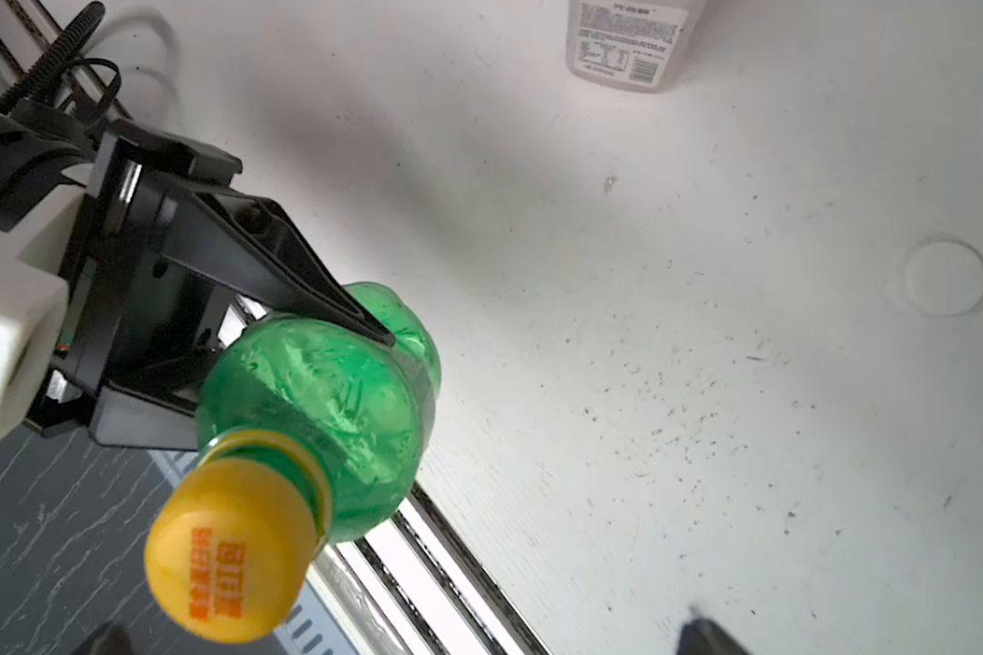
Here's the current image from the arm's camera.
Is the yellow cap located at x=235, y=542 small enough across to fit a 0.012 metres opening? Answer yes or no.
No.
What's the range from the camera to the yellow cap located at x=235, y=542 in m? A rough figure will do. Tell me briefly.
0.11 metres or so.
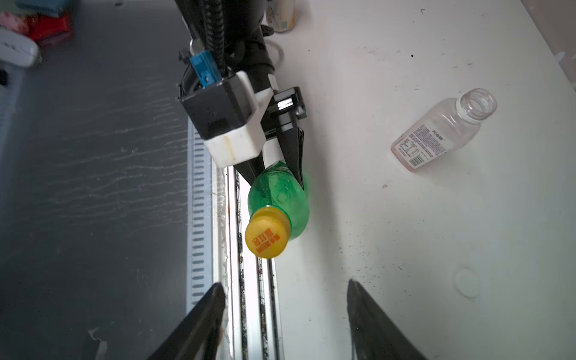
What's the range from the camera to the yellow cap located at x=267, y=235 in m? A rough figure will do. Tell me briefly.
0.13 metres or so.
